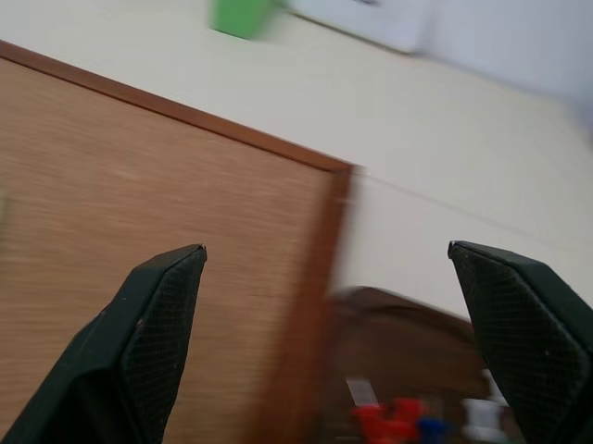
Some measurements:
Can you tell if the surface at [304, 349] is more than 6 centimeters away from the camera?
yes

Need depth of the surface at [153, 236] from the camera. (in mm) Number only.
161

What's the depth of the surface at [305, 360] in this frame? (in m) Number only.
0.134

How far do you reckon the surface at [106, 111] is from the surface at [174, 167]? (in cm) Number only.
6.8

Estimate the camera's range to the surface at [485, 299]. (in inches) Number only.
3.3

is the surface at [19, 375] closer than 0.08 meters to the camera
no

